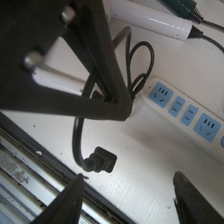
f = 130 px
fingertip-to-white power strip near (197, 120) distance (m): 0.169
